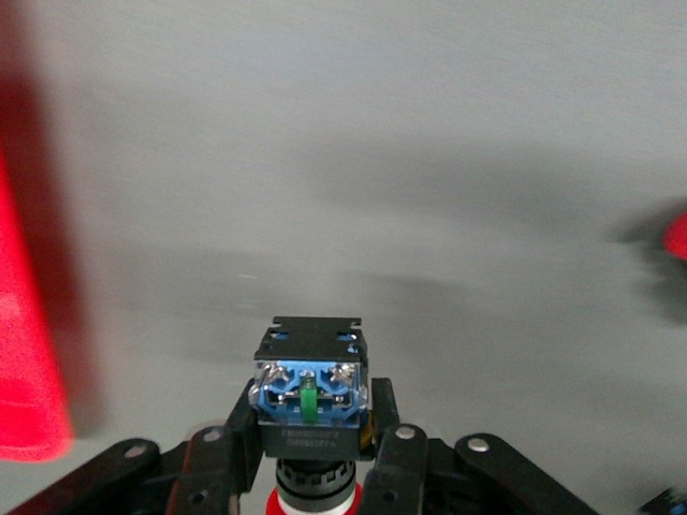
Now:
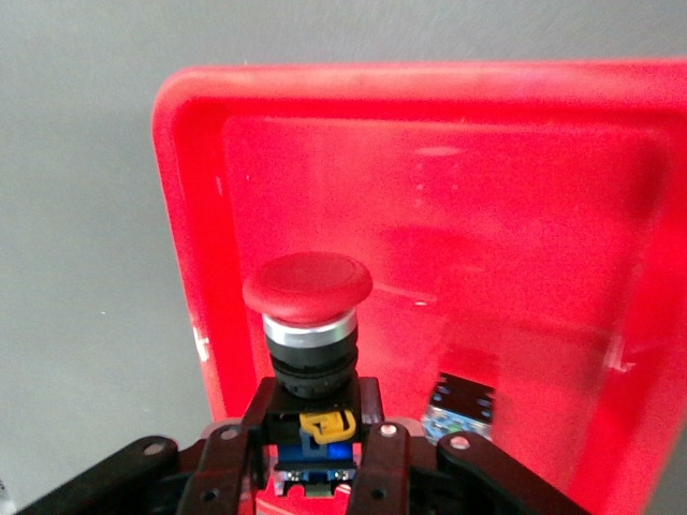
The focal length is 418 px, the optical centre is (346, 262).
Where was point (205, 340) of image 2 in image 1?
out of view
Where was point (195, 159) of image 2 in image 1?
out of view
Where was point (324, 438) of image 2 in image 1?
moved
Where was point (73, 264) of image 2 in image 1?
out of view
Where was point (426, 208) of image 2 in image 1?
out of view
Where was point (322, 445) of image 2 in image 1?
moved
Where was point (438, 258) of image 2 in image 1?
out of view
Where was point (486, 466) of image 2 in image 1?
on the gripper
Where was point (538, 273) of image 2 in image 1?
out of view
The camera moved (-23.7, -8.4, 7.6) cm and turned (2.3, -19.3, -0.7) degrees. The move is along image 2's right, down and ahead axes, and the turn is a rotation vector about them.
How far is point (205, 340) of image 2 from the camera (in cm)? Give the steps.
Match in image 1: out of view, so can't triangulate
Depth by eye ≈ 27.7 cm
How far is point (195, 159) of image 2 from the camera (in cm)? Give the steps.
Match in image 1: out of view, so can't triangulate
Depth by eye ≈ 23.2 cm
